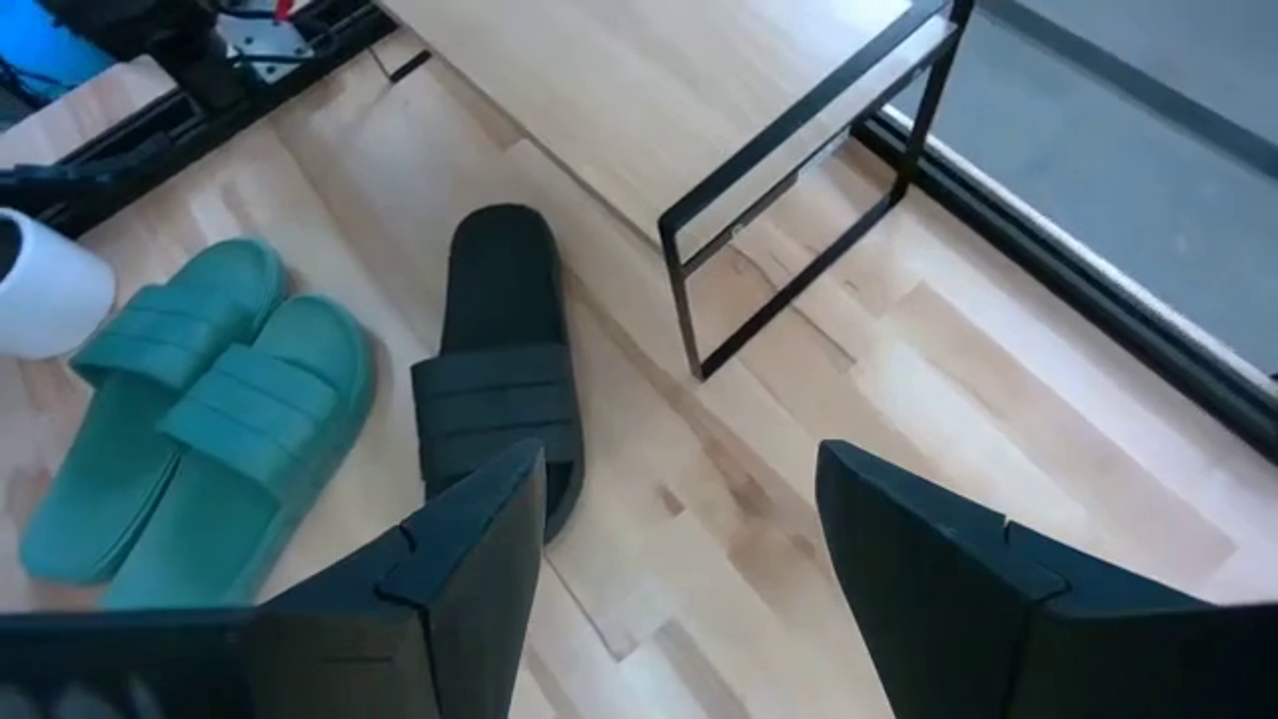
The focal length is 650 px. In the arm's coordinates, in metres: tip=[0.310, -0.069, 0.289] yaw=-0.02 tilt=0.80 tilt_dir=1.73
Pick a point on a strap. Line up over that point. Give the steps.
Strap: pixel (250, 418)
Going straight down, the gripper lands at: (745, 603)
Gap right in the image ≈ -0.301 m
Gap up in the image ≈ 0.107 m
Image right, in the arm's axes = (cos(yaw), sin(yaw)) = (cos(-0.02), sin(-0.02)) = (1.000, -0.020)
Image up, in the arm's axes = (-sin(yaw), cos(yaw)) = (0.020, 1.000)
Move = gap right × image right + gap up × image up = -0.301 × (1.000, -0.020) + 0.107 × (0.020, 1.000) = (-0.299, 0.113) m
Target = tip + move = (0.310, -0.069) + (-0.299, 0.113) = (0.011, 0.044) m
Length of the move = √((-0.299)² + 0.113²) = 0.320 m
Lined up already (within 0.02 m)? 0.320 ≥ 0.02, so no
